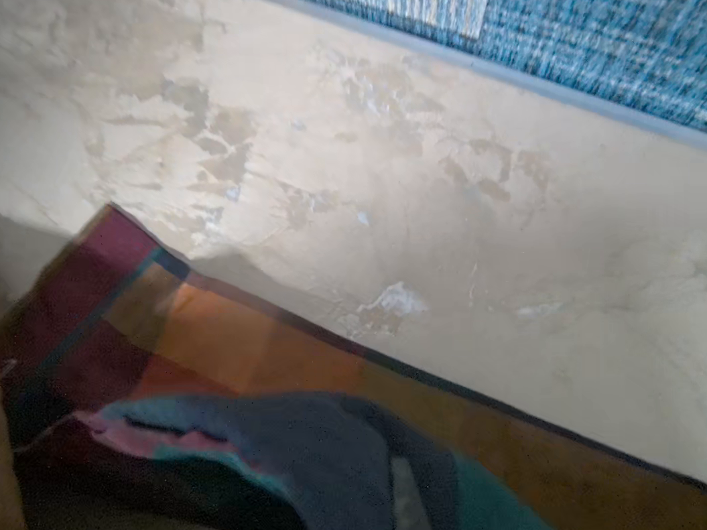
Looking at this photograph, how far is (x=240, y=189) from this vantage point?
0.853 feet

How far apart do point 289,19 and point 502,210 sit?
183 mm

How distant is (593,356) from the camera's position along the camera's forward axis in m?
0.215

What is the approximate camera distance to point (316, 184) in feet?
0.840

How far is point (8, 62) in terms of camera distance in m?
0.305

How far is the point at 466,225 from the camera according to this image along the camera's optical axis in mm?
240

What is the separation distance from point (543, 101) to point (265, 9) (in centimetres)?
19.0

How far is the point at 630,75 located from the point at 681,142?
4.9 cm

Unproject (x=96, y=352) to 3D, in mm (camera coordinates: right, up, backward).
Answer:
(-128, -40, -238)

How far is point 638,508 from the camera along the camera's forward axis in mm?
194

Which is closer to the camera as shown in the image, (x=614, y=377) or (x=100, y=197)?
(x=614, y=377)

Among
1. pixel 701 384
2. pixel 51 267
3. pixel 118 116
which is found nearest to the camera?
pixel 701 384

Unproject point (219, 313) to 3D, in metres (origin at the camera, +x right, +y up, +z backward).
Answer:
(-0.068, -0.023, -0.239)

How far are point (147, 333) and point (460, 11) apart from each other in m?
0.253

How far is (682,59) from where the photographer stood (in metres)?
0.235

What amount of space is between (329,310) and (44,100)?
0.739ft

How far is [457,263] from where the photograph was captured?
0.235 meters

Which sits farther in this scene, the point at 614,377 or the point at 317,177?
the point at 317,177

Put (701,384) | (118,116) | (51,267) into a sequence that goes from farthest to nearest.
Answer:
(118,116) → (51,267) → (701,384)

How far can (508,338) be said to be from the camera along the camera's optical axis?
22.1 cm

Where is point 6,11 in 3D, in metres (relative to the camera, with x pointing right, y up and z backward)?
(-0.239, 0.165, -0.319)

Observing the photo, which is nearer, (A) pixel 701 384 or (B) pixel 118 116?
(A) pixel 701 384

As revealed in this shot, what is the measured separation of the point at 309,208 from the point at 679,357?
199mm
